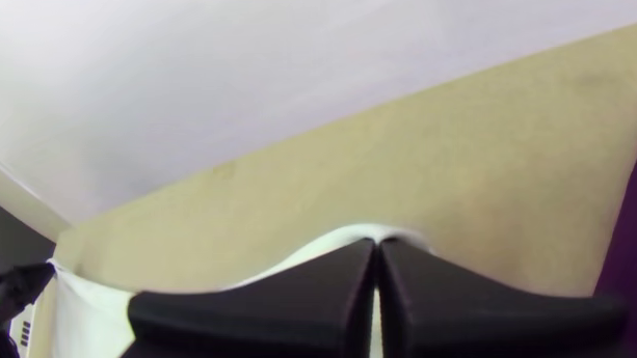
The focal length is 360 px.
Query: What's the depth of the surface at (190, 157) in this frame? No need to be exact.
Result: 0.53 m
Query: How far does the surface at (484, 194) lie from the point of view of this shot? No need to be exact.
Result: 0.17 m
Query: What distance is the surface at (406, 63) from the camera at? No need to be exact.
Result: 0.34 m
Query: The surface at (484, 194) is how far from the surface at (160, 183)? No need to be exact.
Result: 0.57 m
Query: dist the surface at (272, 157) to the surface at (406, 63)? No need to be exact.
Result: 0.17 m
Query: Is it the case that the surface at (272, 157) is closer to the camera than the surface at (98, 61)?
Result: yes
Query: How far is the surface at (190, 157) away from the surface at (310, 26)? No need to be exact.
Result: 0.30 m
